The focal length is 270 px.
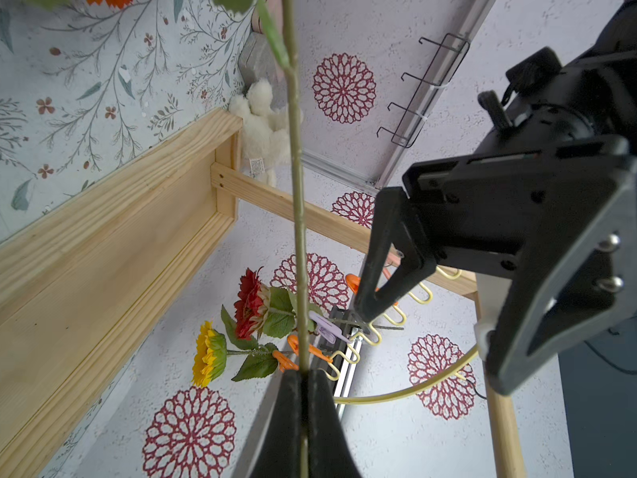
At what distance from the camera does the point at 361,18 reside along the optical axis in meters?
0.57

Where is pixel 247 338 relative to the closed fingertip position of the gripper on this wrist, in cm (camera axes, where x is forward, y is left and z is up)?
(27.8, 9.7, -8.2)

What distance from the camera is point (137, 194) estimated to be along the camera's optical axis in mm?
298

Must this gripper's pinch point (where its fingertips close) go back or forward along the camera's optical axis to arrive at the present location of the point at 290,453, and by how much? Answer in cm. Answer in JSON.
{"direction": "back", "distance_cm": 3.2}

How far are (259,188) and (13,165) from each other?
32.7 cm

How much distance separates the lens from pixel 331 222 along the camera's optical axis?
494 mm

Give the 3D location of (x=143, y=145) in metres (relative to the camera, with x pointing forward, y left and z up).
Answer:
(0.332, 0.229, 0.114)

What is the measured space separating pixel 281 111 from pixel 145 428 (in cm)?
65.0

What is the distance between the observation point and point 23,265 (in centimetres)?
22.8

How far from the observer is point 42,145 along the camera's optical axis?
0.22m

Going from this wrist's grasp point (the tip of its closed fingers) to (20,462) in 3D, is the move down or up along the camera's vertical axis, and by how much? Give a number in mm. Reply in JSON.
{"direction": "down", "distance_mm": 202}

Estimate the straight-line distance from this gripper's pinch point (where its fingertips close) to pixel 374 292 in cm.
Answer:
10.2

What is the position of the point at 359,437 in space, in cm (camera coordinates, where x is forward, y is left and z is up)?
(58.3, -8.5, -39.4)

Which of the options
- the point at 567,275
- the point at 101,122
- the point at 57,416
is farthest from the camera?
the point at 57,416

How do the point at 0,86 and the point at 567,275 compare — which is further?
the point at 0,86

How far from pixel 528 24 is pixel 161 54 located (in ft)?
2.01

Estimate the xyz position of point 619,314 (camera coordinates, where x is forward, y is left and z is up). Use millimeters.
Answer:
(126, -132, -31)

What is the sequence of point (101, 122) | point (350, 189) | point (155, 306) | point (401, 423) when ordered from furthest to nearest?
point (350, 189) > point (401, 423) > point (155, 306) > point (101, 122)

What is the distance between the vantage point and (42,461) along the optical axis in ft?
1.01

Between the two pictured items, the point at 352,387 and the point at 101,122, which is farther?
the point at 352,387

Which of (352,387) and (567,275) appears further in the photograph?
(352,387)

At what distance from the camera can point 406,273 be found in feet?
0.67

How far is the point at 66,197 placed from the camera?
10.32 inches

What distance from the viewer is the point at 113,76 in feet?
0.85

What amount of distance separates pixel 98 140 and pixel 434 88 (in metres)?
0.62

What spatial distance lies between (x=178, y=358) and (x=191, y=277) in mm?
210

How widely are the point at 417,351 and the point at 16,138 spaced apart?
76.3 centimetres
